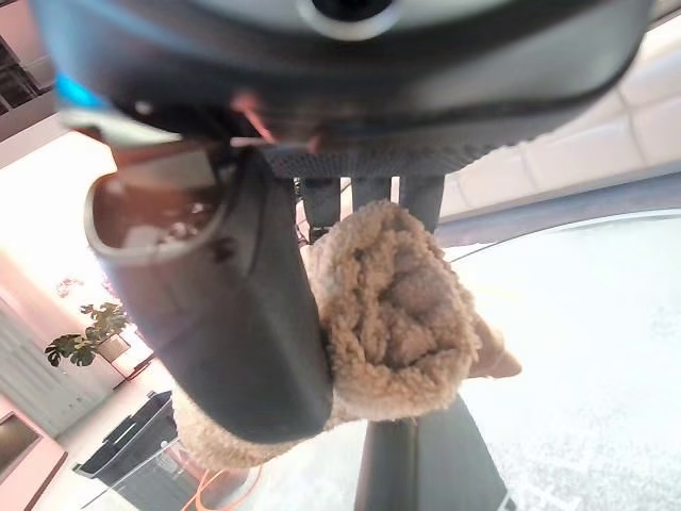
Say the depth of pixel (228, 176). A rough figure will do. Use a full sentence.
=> Pixel (228, 176) appears at a camera distance of 6 centimeters.
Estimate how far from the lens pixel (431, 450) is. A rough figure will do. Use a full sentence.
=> Along the camera's viewing axis, pixel (431, 450) is 15 centimeters out.
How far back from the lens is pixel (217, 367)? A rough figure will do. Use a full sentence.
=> In this image, the depth of pixel (217, 367) is roughly 7 centimeters.
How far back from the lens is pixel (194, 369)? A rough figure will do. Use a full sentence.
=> The camera depth at pixel (194, 369) is 7 centimeters.
